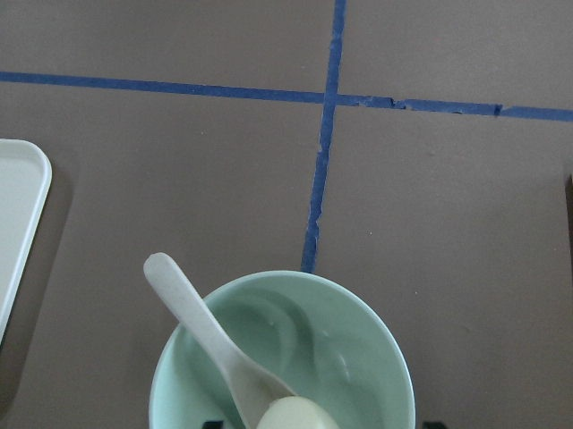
[request] How far is the point at column 65, row 53 from where the picture was taken? No need to be exact. Tell me briefly.
[reply] 372mm or so.
[request] In terms of distance from the camera, by what margin does the point at column 259, row 63 exceed the point at column 218, row 400? No need to be exact. Tell me briefly.
[reply] Around 98mm, I think.
[request] Work out how far the point at column 496, row 189 is from the point at column 65, row 53. No need to be exact. Tell me briefly.
[reply] Approximately 379mm.
[request] How far is the point at column 496, row 189 from me, looking through this camera? No need to be exact. Tell me briefly.
[reply] It's 295mm away.
[request] What's the camera depth reading for the point at column 555, row 183? No need to be exact. Tell me briefly.
[reply] Close to 292mm.
[request] distance from camera to the point at column 555, row 213? No need to be exact. Tell me briefly.
[reply] About 286mm from the camera.
[request] Looking at this photo, what's the depth of the point at column 464, row 189? No need to be exact. Tell me briefly.
[reply] Looks like 297mm.
